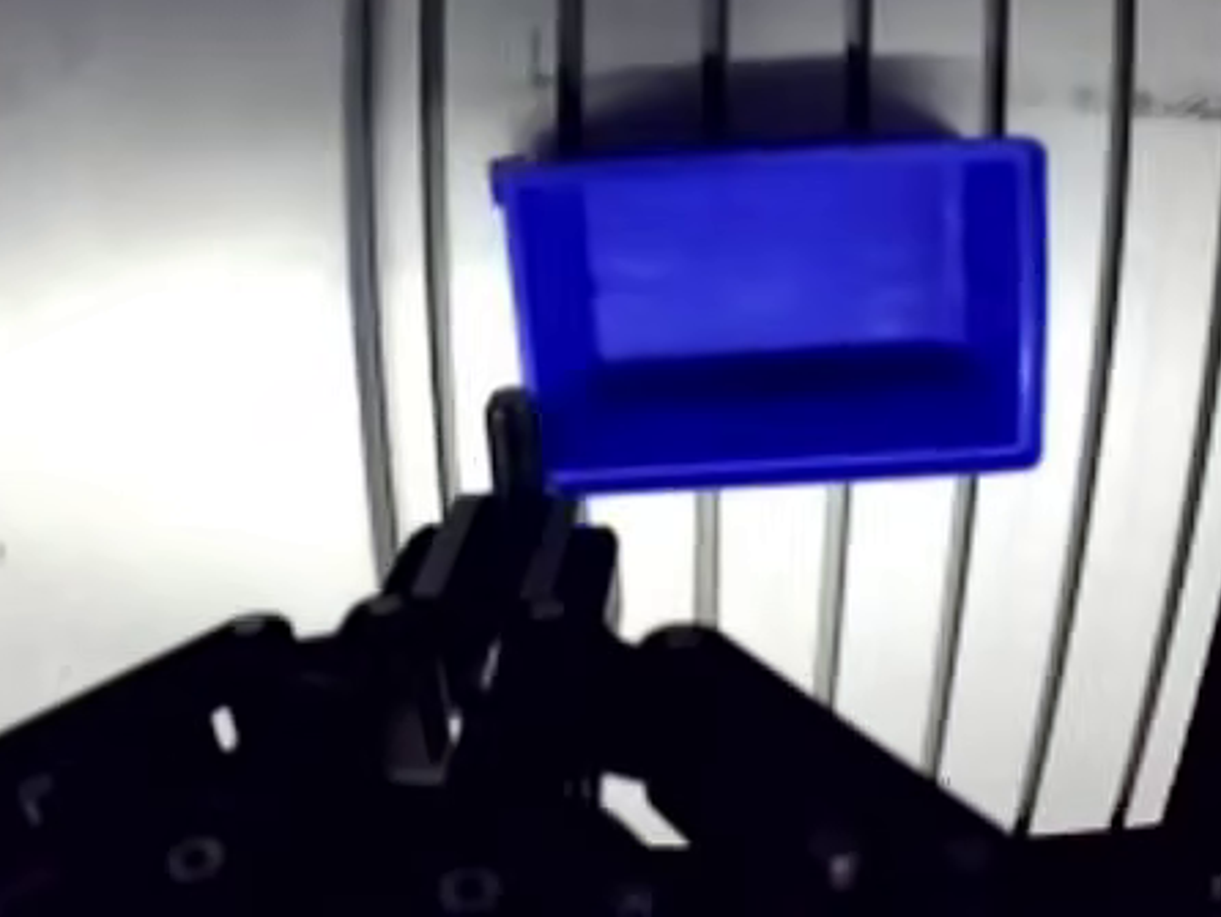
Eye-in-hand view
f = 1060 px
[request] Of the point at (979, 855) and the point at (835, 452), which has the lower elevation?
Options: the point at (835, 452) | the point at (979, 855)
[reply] the point at (835, 452)
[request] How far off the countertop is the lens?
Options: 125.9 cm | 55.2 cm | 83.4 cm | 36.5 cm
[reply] 36.5 cm
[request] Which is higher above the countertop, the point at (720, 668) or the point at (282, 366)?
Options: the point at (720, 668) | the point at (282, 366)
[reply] the point at (720, 668)
